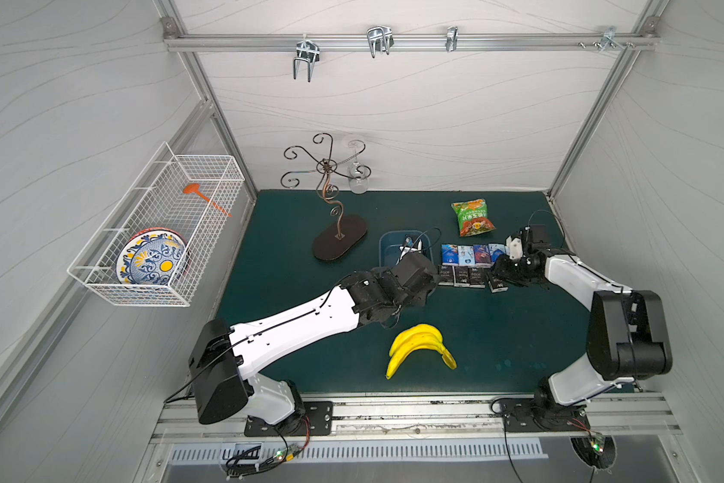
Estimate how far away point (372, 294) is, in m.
0.521
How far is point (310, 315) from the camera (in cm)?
47.3
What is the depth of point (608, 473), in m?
0.689
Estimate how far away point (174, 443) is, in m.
0.720
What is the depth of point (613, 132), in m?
0.945
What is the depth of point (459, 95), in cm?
96.3
